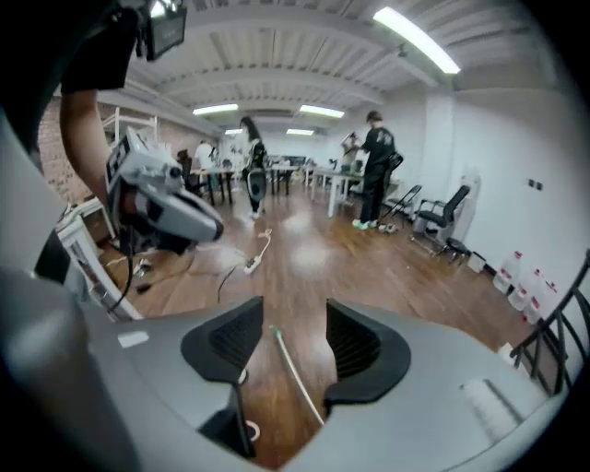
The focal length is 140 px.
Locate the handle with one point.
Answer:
[293,371]

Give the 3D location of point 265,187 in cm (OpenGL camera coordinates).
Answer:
(-46.4, 73.5, -216.9)

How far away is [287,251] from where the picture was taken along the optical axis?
1460 millimetres

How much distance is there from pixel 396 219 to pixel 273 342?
2960 mm

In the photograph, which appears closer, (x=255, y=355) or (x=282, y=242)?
(x=255, y=355)

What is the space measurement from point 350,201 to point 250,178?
2.680 meters

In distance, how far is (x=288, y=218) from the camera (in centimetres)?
228.8

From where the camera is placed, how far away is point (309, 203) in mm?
3159

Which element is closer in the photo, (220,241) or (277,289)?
(277,289)

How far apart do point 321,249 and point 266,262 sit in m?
0.605

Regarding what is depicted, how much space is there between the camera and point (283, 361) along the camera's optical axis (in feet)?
1.847

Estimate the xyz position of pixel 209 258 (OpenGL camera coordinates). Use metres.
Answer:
(-0.842, -0.256, -1.266)

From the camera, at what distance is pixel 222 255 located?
4.327 feet

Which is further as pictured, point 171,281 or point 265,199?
point 265,199

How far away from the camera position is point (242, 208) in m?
2.668

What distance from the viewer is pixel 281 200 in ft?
10.675

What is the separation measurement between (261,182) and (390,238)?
210.5cm

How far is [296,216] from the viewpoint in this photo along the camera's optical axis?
2372 millimetres
